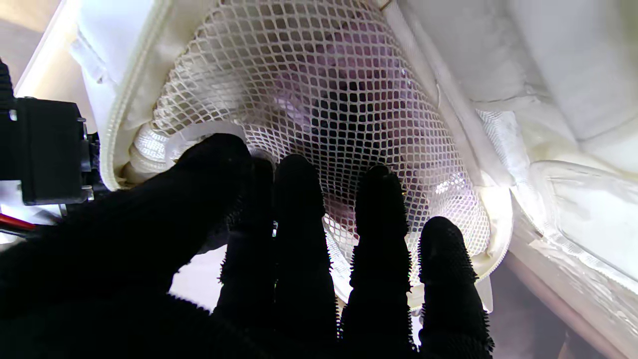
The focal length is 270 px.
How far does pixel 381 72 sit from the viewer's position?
10.6 centimetres

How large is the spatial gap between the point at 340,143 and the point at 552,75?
0.073 metres

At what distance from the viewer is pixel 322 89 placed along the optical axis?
10.6cm

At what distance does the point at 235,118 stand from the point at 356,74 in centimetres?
5.1

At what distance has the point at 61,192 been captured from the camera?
10.2cm

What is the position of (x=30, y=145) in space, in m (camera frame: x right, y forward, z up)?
(-0.101, 0.096, 0.016)

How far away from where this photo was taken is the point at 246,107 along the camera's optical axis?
0.358ft

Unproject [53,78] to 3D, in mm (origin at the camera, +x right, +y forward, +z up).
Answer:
(-620, 643, 266)

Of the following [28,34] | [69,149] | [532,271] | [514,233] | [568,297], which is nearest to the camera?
[69,149]

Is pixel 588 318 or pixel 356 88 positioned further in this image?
pixel 588 318

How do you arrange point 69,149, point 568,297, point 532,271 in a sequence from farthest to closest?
point 532,271, point 568,297, point 69,149

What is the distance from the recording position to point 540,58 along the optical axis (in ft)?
0.275

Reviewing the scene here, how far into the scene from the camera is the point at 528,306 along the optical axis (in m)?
0.512

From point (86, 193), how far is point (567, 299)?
661 millimetres

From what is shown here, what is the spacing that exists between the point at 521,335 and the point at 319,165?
629 millimetres

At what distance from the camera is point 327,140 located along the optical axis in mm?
115

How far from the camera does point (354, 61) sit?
102 mm

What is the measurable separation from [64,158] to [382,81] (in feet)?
0.410

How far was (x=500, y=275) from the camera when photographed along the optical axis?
0.520m

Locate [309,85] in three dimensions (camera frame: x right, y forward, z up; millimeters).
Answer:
(-1, 105, 40)

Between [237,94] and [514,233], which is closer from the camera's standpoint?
[237,94]

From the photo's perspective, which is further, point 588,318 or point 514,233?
point 588,318

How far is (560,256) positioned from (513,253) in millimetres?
311
